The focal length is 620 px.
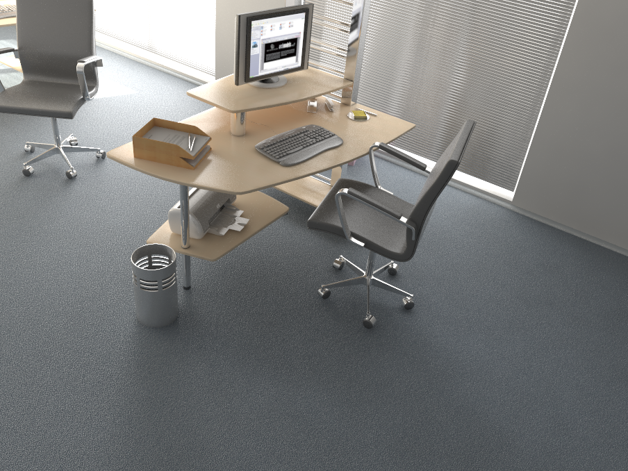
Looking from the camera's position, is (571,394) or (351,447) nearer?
(351,447)

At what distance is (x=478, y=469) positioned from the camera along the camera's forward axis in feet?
8.51

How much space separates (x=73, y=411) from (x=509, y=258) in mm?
2634

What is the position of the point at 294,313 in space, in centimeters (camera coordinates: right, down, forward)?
(-10, 41, 327)

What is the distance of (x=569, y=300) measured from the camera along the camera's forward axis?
358cm

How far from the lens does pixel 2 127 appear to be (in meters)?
4.62

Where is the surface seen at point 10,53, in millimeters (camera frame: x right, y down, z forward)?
(-2830, -1696, 5786)

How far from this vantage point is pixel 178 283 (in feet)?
11.1

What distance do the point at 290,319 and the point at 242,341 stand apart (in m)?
0.30

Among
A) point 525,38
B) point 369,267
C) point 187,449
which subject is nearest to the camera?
point 187,449

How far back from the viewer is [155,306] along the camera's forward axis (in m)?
3.01

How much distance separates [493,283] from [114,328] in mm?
2134

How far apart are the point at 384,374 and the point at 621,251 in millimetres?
2059

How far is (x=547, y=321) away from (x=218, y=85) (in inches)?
88.3

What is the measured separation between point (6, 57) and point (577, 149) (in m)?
4.69

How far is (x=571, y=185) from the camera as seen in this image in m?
4.05

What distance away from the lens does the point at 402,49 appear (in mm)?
4395

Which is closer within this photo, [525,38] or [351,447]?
[351,447]

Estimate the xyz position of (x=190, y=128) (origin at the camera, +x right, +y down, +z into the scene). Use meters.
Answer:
(-0.62, -0.53, 3.08)

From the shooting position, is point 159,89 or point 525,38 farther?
point 159,89

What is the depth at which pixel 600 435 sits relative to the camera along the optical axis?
9.19ft

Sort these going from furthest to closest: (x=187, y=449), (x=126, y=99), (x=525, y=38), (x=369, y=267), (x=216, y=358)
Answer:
(x=126, y=99)
(x=525, y=38)
(x=369, y=267)
(x=216, y=358)
(x=187, y=449)

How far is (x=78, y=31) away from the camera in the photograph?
4.00m
